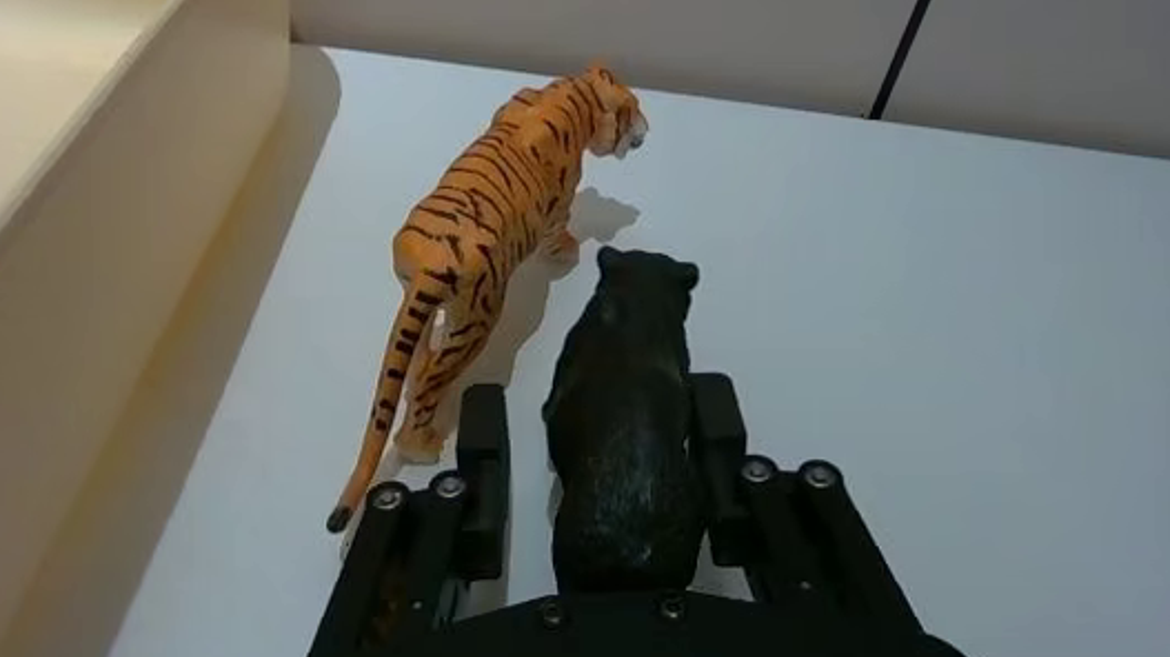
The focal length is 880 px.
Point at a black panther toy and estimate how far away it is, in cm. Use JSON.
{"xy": [622, 396], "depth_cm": 15.5}
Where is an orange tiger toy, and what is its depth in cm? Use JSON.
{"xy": [480, 214], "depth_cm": 17.6}
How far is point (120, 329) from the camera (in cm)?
16.5
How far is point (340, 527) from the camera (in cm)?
17.4
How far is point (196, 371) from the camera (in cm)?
20.1
